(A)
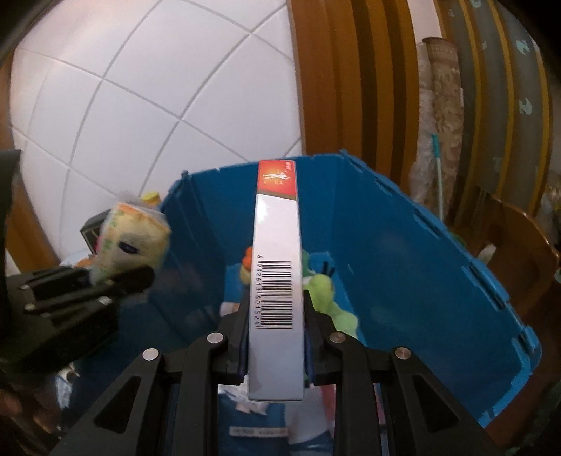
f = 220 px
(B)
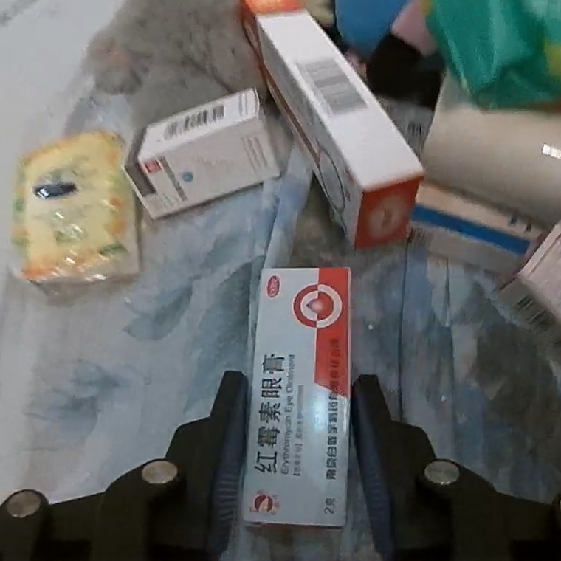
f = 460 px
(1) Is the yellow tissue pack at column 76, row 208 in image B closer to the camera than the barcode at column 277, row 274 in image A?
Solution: no
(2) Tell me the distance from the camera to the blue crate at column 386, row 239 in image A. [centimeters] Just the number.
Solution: 33.3
